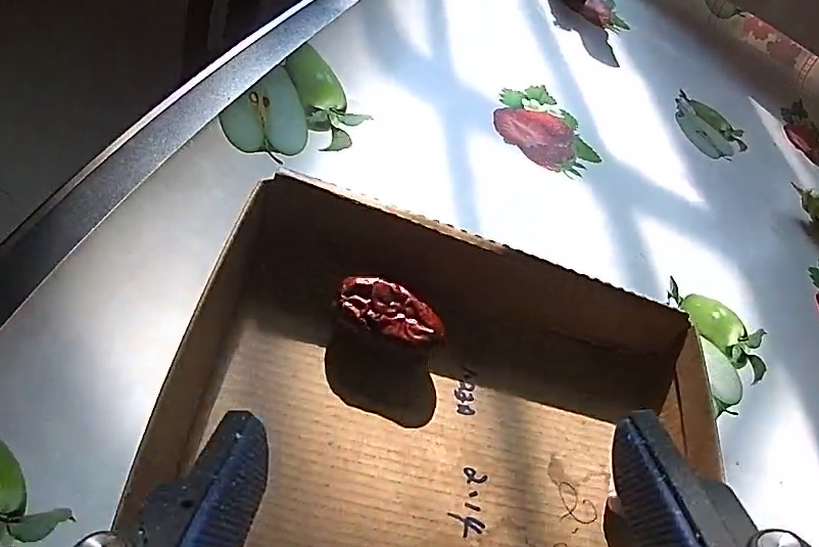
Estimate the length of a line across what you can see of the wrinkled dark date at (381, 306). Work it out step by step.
True size ~ 4.3 cm
Edges: (339, 292), (444, 329)
Size in the image = sqrt((444 - 339)**2 + (329 - 292)**2) = 111 px
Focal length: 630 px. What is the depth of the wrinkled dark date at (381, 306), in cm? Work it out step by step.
Distance from the camera = focal length * true size / size in the image = 630 * 4.3 / 111 = 24.4 cm
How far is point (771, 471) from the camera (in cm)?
28.5
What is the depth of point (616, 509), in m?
0.237
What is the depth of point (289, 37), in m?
0.335
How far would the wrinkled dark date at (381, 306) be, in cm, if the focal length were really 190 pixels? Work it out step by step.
Distance from the camera = focal length * true size / size in the image = 190 * 4.3 / 111 = 7.4 cm
